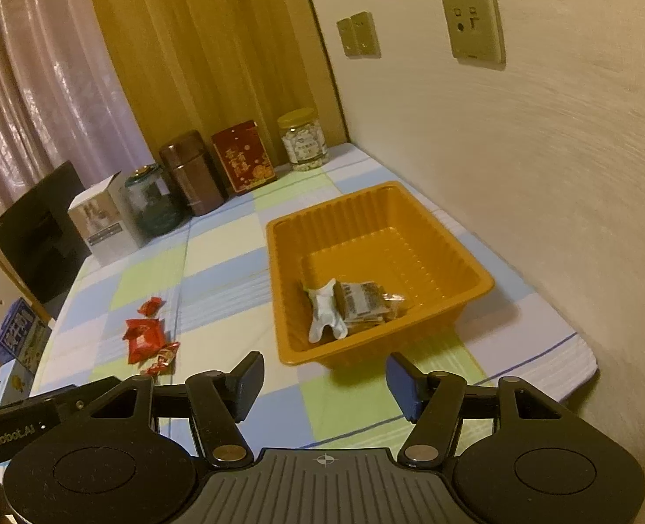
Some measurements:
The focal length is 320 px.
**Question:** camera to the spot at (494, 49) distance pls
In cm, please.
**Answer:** Approximately 24.3 centimeters.

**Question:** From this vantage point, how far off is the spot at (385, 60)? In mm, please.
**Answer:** Depth: 474 millimeters.

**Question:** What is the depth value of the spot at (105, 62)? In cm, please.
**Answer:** The depth is 111.7 centimeters.

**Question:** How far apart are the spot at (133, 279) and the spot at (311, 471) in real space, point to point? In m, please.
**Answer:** Estimated: 0.701 meters.

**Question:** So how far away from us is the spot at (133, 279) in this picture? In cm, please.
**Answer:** It's 62.4 centimeters away.

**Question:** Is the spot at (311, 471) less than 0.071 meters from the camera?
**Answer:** yes

